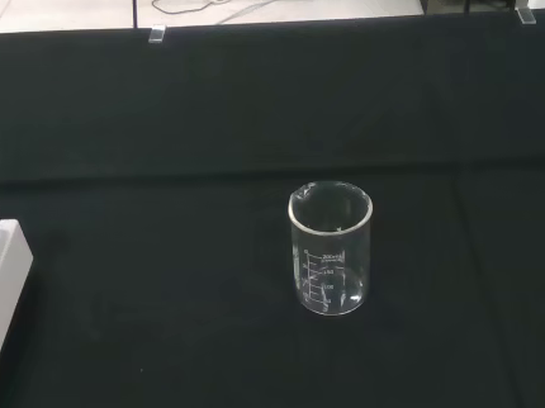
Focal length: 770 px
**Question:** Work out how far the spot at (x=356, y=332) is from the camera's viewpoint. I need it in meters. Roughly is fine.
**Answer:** 0.64

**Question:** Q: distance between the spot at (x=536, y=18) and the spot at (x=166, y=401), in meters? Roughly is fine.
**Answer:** 0.74

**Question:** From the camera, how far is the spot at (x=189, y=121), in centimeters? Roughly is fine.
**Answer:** 89

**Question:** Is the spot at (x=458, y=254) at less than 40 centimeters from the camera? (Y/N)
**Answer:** N.

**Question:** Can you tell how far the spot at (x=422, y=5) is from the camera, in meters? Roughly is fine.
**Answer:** 2.36

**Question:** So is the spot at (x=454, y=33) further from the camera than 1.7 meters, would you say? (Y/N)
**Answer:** N.

